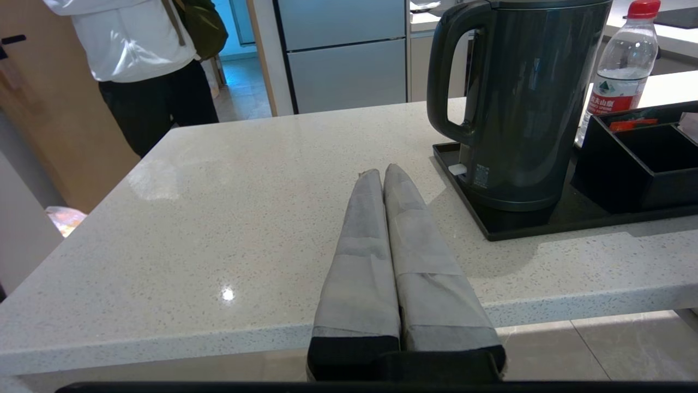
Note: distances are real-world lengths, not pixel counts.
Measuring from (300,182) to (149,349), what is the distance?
31.1 cm

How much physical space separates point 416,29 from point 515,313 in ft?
5.764

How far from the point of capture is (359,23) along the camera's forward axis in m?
1.780

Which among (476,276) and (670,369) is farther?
(670,369)

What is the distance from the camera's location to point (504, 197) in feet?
1.483

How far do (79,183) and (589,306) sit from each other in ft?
7.779

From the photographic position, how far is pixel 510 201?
1.478ft

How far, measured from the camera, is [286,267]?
0.417 m

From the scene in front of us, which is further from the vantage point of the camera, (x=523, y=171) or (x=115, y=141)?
(x=115, y=141)

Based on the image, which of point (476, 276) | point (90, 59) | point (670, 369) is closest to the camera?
point (476, 276)

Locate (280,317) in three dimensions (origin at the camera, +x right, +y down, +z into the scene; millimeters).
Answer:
(-68, 120, 358)

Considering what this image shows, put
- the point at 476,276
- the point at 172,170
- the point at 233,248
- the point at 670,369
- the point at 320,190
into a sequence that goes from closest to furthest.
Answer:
1. the point at 476,276
2. the point at 233,248
3. the point at 320,190
4. the point at 172,170
5. the point at 670,369

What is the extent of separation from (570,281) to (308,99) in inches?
71.80

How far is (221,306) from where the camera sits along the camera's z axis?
0.380 metres

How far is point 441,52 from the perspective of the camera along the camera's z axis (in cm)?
37.7

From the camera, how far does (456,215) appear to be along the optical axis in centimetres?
47.2

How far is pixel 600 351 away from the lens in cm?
115.8

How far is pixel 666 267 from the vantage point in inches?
14.38

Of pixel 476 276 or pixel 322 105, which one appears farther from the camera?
pixel 322 105

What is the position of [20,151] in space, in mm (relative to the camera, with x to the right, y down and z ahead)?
(-1545, -220, 1672)

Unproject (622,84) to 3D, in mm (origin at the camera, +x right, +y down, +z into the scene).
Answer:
(386, -159, 495)

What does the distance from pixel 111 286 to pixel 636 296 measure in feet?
1.886

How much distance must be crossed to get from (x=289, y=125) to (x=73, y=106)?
180.4 centimetres
